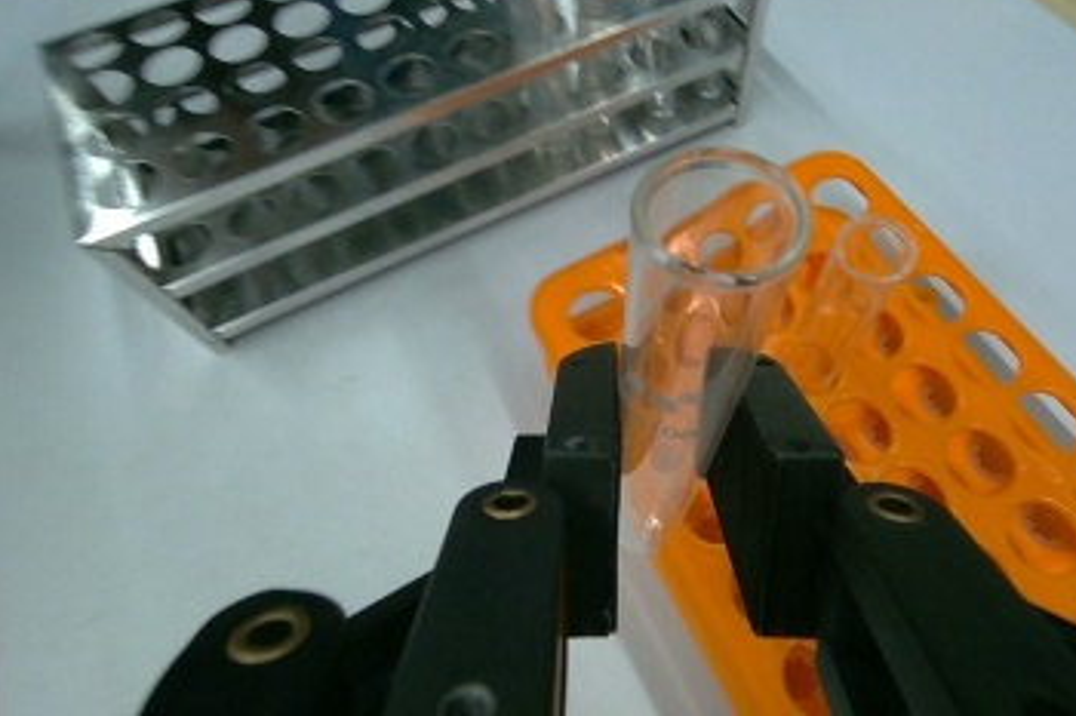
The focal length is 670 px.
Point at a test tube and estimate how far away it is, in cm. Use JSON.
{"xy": [871, 262], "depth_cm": 20.6}
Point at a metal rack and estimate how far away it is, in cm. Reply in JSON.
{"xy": [312, 121], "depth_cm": 21.2}
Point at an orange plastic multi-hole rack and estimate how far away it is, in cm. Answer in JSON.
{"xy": [960, 416], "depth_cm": 18.0}
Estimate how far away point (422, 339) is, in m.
0.258
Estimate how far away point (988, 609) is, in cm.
5.4
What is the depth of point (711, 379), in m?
0.071
